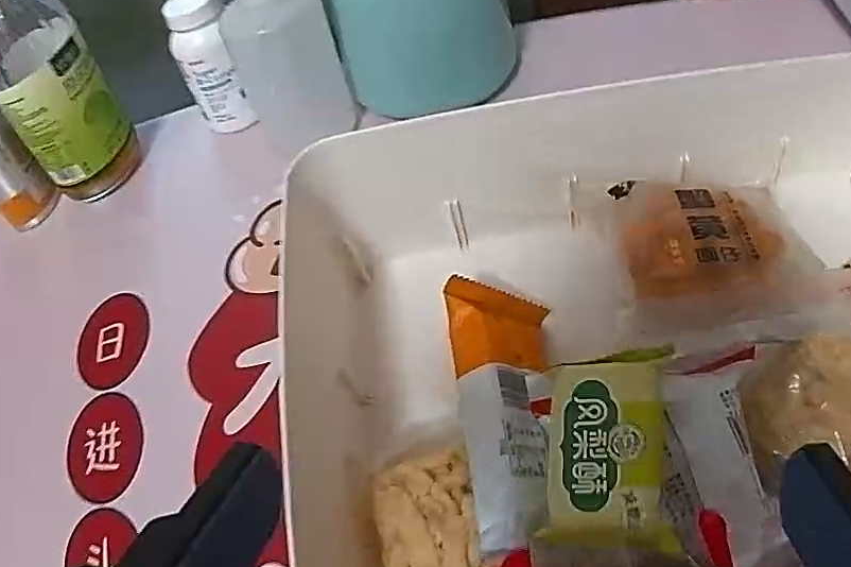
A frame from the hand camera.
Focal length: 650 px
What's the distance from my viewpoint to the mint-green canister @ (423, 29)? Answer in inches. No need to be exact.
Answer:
14 in
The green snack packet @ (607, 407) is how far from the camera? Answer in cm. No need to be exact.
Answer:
22 cm
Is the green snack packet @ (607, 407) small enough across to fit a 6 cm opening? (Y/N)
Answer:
Y
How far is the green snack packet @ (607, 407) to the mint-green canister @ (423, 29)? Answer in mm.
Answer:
239 mm
